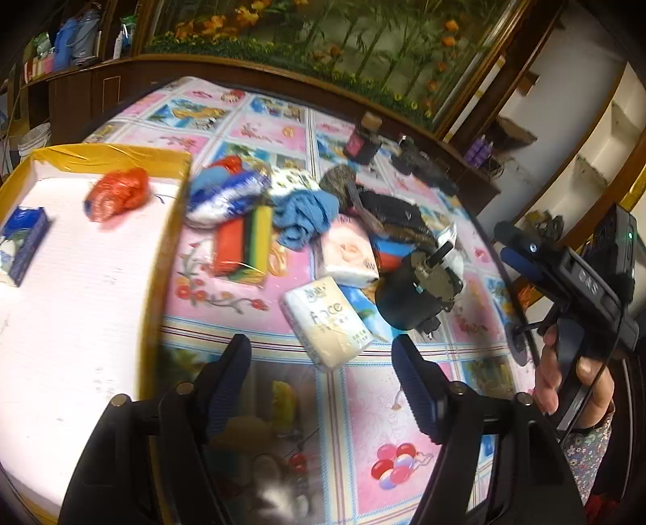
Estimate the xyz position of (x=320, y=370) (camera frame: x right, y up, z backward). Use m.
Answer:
(-0.001, -0.071, -0.168)

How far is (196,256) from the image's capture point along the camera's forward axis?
0.617 feet

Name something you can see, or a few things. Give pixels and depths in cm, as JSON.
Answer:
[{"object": "table", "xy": [376, 408], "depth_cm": 17.1}]

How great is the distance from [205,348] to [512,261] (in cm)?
30.5

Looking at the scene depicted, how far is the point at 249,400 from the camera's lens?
0.466 feet

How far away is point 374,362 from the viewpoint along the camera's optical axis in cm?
19.6

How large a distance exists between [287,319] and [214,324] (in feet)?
0.18

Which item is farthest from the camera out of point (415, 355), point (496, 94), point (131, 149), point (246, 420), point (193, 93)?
point (496, 94)

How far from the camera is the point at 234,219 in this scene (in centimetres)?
20.4

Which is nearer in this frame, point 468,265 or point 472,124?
point 468,265

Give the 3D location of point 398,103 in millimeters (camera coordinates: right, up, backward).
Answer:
(435, 952, -1121)

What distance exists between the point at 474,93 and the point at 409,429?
1.64 meters

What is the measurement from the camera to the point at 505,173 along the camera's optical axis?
131.6 centimetres

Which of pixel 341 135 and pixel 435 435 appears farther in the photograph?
pixel 341 135

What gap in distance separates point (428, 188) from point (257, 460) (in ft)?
1.88

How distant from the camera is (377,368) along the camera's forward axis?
19.4 centimetres

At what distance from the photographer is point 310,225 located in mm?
213

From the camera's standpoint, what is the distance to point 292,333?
18.4 centimetres
